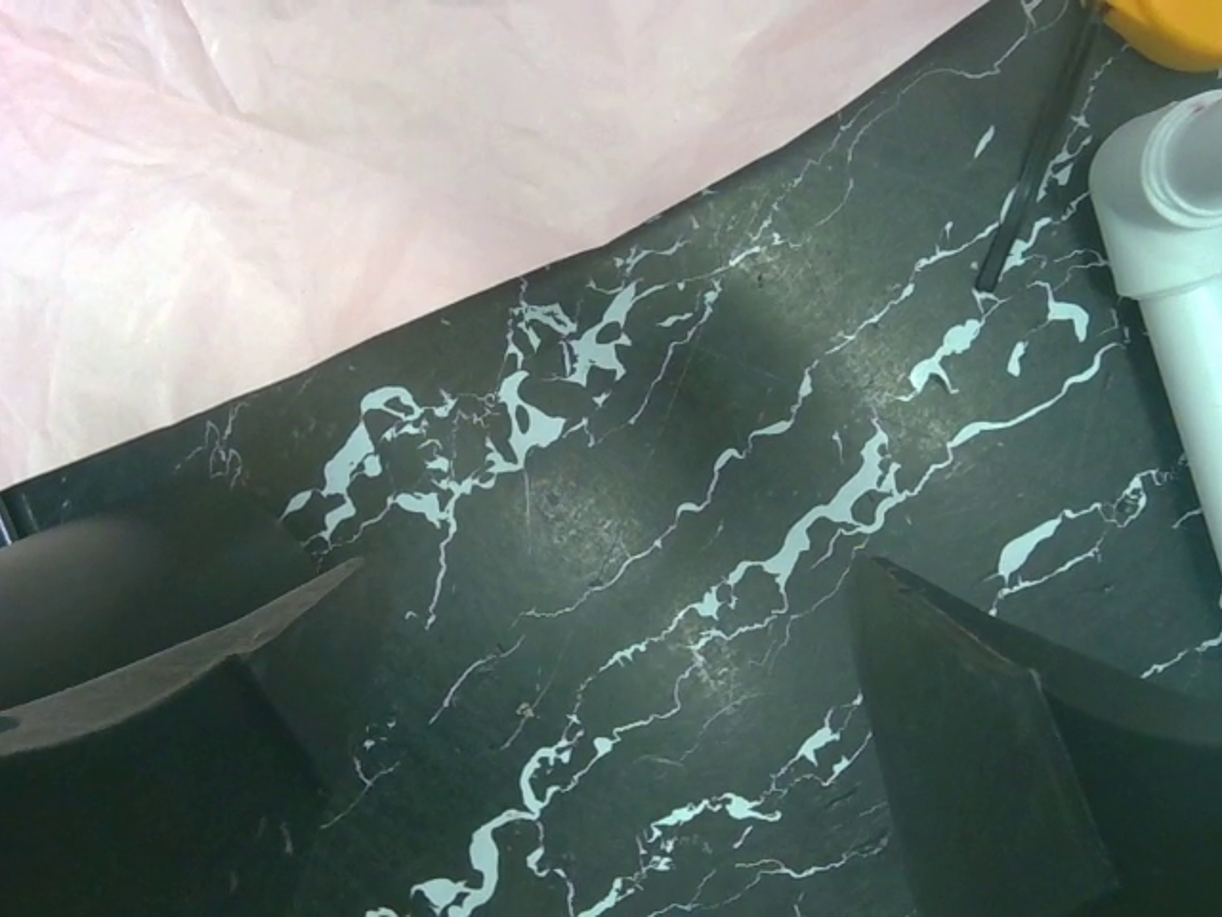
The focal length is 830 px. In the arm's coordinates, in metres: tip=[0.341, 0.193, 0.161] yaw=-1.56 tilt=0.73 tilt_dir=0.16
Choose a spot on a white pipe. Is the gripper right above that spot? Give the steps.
White pipe: pixel (1200, 329)
Going straight down, the gripper lands at: (649, 457)
Offset right in the image: about 0.162 m
Offset up in the image: about 0.043 m
Image right, in the arm's axes = (cos(yaw), sin(yaw)) = (cos(-1.56), sin(-1.56)) = (0.011, -1.000)
Image up, in the arm's axes = (-sin(yaw), cos(yaw)) = (1.000, 0.011)
Move = offset right * image right + offset up * image up = 0.162 * (0.011, -1.000) + 0.043 * (1.000, 0.011) = (0.045, -0.162) m
Target = tip + move = (0.341, 0.193) + (0.045, -0.162) = (0.386, 0.031) m
Length of the move = sqrt(0.045^2 + (-0.162)^2) = 0.168 m
Lined up (within 0.02 m)? 0.168 >= 0.02, so no
